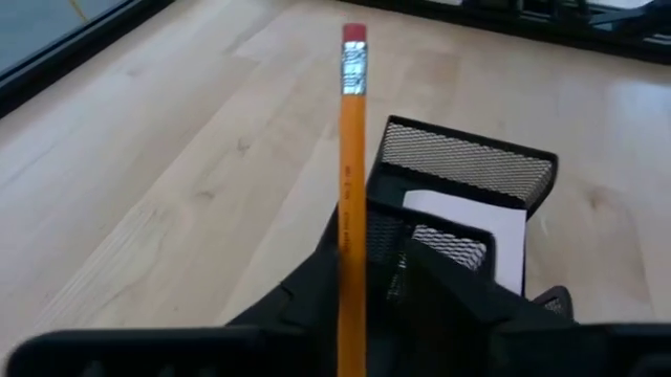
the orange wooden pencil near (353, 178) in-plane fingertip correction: Left: 6 mm / up: 26 mm
